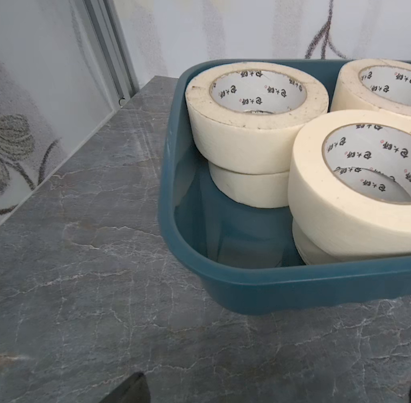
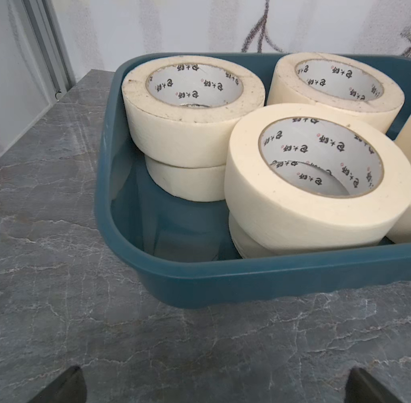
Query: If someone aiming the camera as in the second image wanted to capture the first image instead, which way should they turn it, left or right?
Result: Left.
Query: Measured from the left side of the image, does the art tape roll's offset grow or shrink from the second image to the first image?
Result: Grow.
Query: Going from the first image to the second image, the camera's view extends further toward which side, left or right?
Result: Right.
